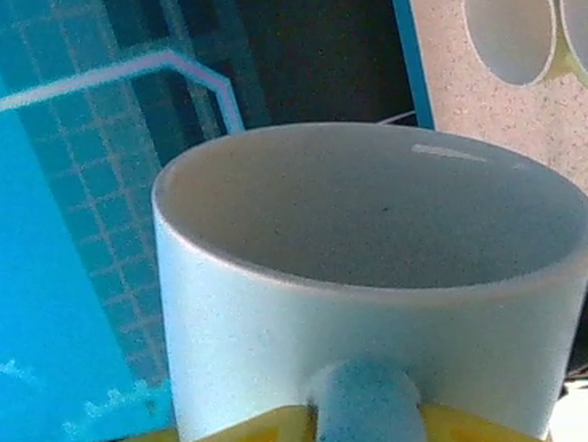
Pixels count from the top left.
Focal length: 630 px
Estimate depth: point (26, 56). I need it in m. 0.616
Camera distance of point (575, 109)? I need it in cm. 45.2
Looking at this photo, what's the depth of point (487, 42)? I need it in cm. 35.7
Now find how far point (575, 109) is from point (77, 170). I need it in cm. 47.8
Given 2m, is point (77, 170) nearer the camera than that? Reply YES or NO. YES
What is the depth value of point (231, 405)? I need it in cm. 10.2
